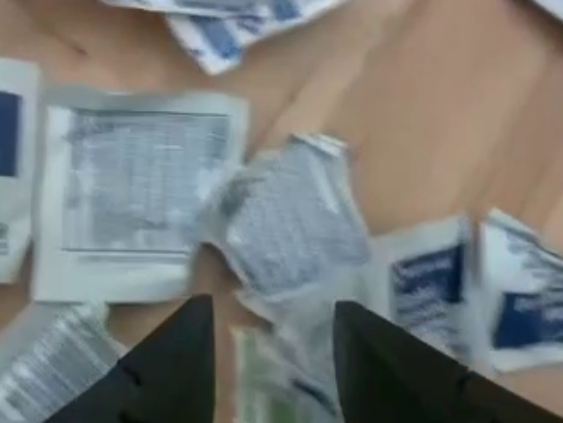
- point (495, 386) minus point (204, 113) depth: -5.5 cm.
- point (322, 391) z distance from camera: 13.4 cm.
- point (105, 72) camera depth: 12.7 cm.
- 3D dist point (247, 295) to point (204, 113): 4.4 cm.
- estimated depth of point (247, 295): 13.1 cm.
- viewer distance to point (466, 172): 16.0 cm.
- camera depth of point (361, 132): 14.9 cm.
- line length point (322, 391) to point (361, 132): 6.7 cm.
